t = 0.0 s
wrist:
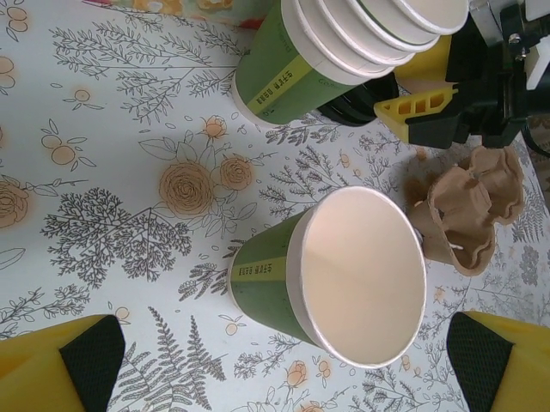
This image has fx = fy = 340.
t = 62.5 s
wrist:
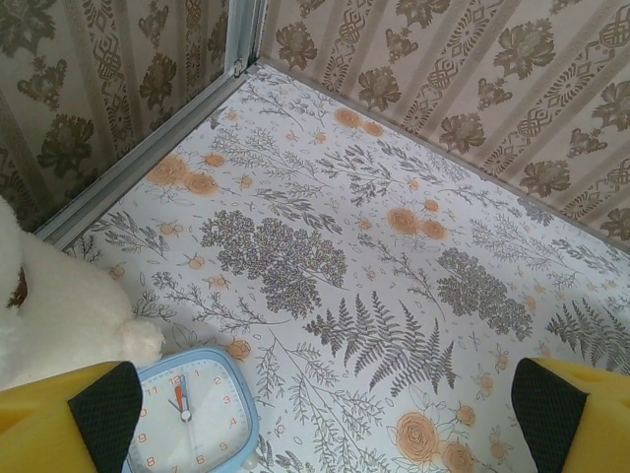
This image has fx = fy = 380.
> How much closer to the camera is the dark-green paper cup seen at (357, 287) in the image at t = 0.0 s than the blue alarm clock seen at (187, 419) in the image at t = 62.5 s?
4.5 centimeters
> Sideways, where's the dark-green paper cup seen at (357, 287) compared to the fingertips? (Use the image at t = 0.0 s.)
5.0 centimeters right
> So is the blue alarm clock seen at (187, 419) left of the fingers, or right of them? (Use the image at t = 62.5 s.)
left
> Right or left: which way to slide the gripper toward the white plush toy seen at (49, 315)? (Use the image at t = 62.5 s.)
left
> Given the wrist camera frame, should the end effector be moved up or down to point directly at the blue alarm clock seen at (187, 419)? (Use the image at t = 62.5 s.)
down
